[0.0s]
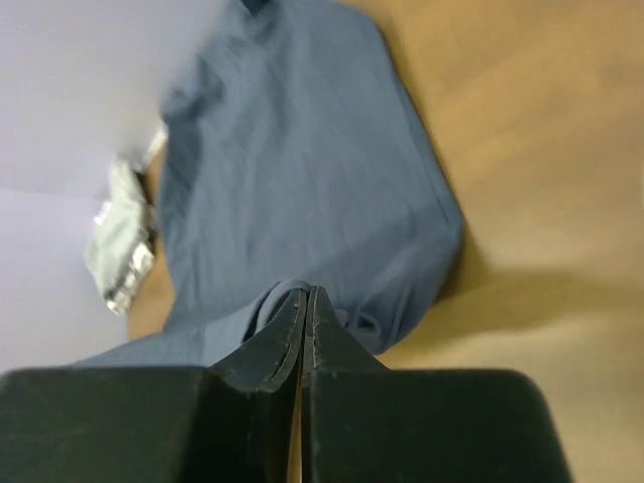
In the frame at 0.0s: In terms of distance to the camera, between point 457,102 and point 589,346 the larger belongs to point 457,102.
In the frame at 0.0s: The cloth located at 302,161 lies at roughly 39.3 centimetres from the camera.
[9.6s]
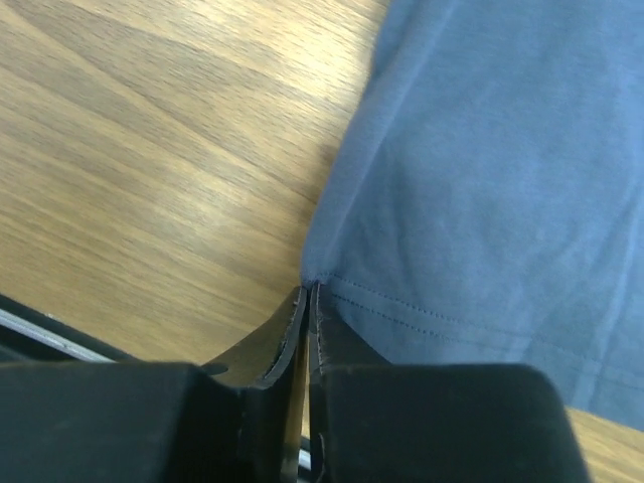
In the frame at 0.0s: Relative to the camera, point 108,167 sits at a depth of 83.1 centimetres.
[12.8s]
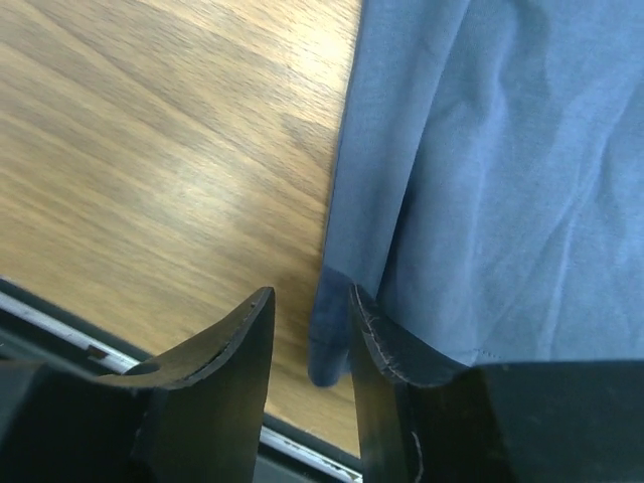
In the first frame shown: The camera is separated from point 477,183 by 25.2 centimetres.
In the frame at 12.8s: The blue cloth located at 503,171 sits 14.7 centimetres from the camera.
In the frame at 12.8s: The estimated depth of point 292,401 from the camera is 17.3 centimetres.
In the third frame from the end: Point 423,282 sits 25.7 centimetres from the camera.
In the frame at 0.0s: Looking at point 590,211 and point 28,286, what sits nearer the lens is point 590,211.
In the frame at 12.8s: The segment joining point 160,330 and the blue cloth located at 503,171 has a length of 15.0 centimetres.
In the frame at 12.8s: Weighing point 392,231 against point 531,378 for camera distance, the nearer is point 531,378.
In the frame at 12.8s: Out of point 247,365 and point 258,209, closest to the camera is point 247,365.
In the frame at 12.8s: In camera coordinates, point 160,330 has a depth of 16.5 centimetres.
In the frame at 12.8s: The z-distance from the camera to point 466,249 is 15.4 centimetres.
